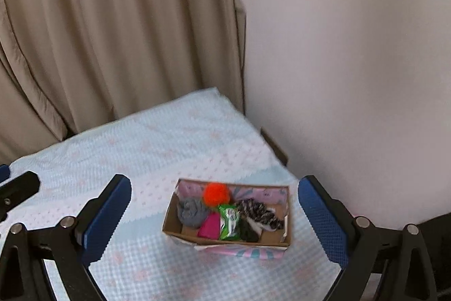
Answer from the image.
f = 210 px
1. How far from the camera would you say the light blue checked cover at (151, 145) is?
That's 83.6 centimetres.
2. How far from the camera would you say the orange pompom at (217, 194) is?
That's 51.3 centimetres.
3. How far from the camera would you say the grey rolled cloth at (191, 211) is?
That's 51.4 centimetres.
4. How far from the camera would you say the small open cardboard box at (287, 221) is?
That's 44.6 centimetres.
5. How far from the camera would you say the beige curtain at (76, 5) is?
That's 68.9 centimetres.
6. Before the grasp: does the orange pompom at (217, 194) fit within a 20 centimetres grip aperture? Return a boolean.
true
